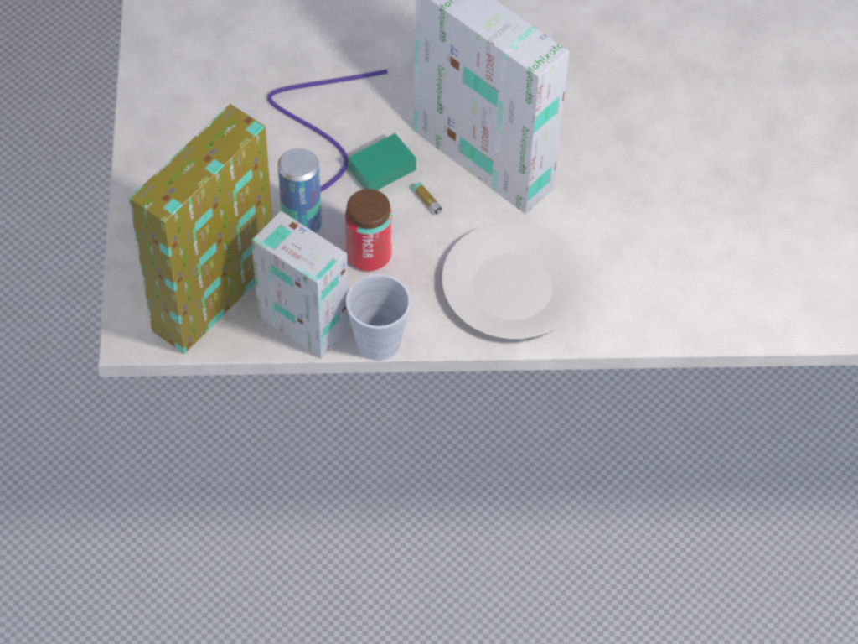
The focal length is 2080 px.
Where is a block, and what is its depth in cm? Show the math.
Location: (382, 163)
Edges: (355, 177), (409, 149)
Size in pixels = √((409 − 355)² + (177 − 149)²) = 61 px
Actual size ≈ 8.3 cm
Depth = focal length × actual size ÷ size in pixels = 2080 × 8.3 ÷ 61 = 283.0 cm
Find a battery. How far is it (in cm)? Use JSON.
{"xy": [427, 198], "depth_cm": 277.1}
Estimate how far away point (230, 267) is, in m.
2.619
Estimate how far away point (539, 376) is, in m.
3.615
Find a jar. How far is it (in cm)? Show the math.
Location: (369, 230)
Edges: (345, 229), (391, 229)
Size in pixels = 391 − 345 = 46 px
Actual size ≈ 5.9 cm
Depth = focal length × actual size ÷ size in pixels = 2080 × 5.9 ÷ 46 = 266.8 cm
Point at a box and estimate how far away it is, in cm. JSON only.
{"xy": [301, 283], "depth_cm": 253.3}
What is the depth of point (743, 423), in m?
3.572
